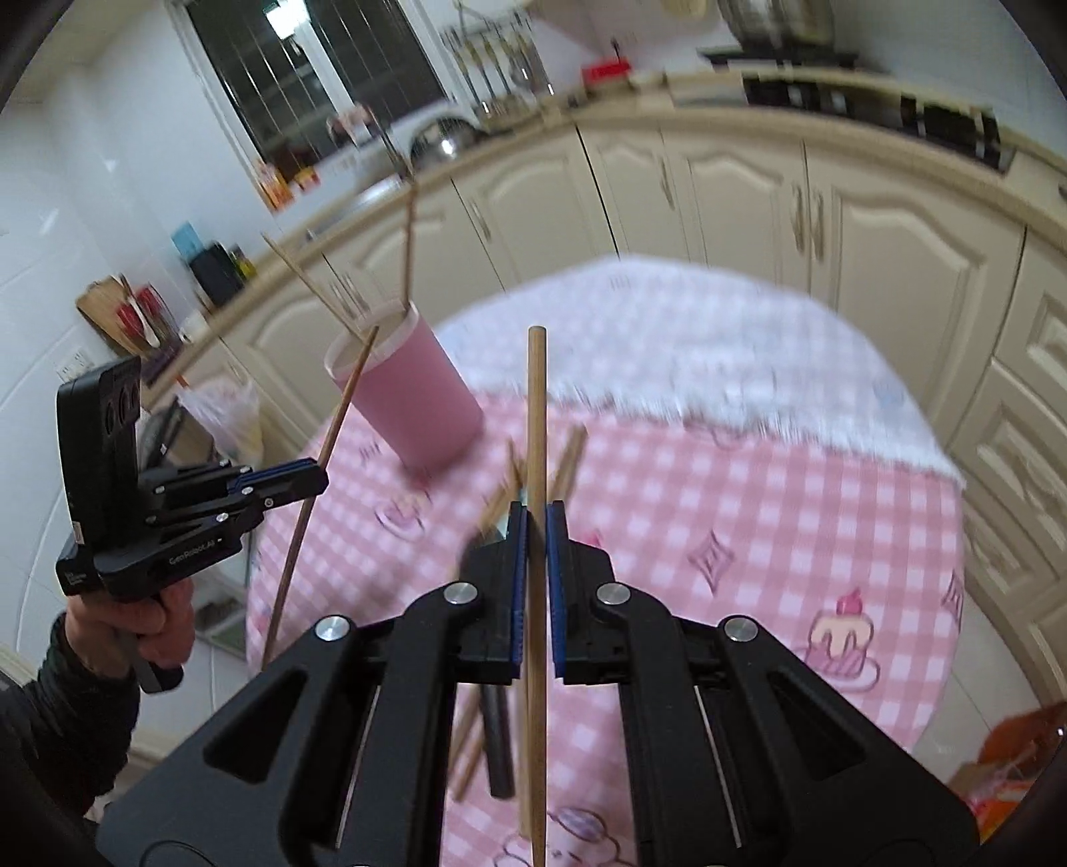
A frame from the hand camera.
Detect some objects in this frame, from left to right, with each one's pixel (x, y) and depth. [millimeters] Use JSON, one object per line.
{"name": "white plastic bag", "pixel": [229, 409], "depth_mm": 990}
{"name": "pink cup", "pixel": [409, 390], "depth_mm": 271}
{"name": "metal pot", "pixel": [443, 140], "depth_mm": 1120}
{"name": "red box", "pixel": [601, 72], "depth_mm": 1258}

